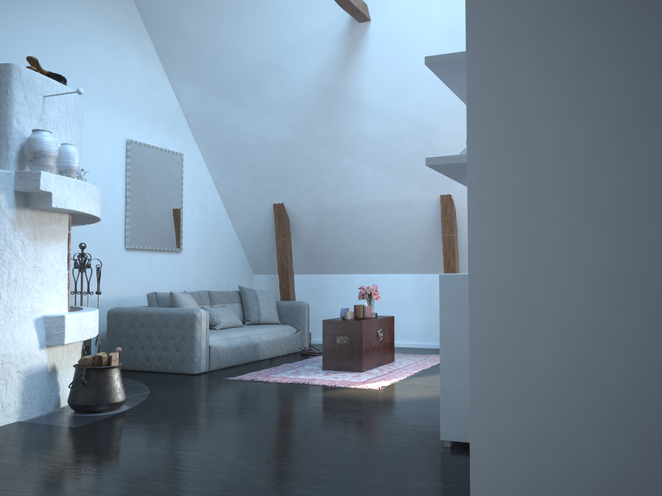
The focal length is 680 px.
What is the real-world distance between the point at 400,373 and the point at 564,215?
5.26 meters

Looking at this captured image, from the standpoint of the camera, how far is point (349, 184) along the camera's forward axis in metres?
8.29

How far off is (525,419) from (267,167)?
7.36 metres

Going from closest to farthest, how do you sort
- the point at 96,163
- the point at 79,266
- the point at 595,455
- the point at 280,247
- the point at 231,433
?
the point at 595,455
the point at 231,433
the point at 79,266
the point at 96,163
the point at 280,247

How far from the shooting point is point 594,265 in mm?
1220

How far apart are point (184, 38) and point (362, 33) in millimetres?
2104

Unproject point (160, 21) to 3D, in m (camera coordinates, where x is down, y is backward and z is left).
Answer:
(-2.53, -7.70, 1.90)

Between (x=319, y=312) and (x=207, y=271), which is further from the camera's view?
(x=319, y=312)

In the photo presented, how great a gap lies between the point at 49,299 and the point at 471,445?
12.7 ft

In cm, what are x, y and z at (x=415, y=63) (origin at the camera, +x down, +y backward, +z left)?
(-190, -703, -87)

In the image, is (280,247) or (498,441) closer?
(498,441)

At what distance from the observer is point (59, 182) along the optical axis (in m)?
4.62

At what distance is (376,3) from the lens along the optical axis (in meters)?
6.76

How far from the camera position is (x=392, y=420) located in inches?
169

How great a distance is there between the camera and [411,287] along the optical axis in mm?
8877

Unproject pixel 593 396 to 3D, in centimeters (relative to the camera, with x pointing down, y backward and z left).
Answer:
(27, -122, -47)

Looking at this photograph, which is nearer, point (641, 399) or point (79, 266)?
point (641, 399)

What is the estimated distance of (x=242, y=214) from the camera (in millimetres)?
9179

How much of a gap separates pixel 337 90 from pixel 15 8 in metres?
3.22

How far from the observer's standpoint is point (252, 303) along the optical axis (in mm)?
8209

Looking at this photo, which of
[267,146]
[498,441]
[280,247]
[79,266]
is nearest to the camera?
[498,441]

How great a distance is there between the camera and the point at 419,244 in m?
8.53

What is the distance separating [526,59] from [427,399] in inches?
156
